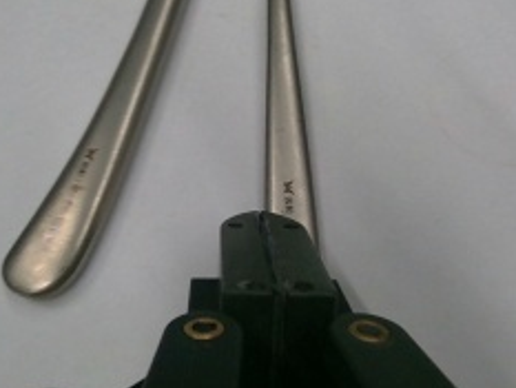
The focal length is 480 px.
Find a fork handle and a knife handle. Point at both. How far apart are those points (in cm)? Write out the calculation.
Fork handle: at (286, 116), depth ≈ 12.4 cm
Knife handle: at (96, 158), depth ≈ 12.0 cm
Difference in the image plane ≈ 5.0 cm
Depth difference = 12.4 − 12.0 = 0.4 cm
Distance = √(difference in the image plane² + depth difference²) = √(5.0² + 0.4²) = 5.0 cm
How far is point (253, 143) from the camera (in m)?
0.124
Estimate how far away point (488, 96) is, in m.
0.123
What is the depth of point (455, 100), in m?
0.123
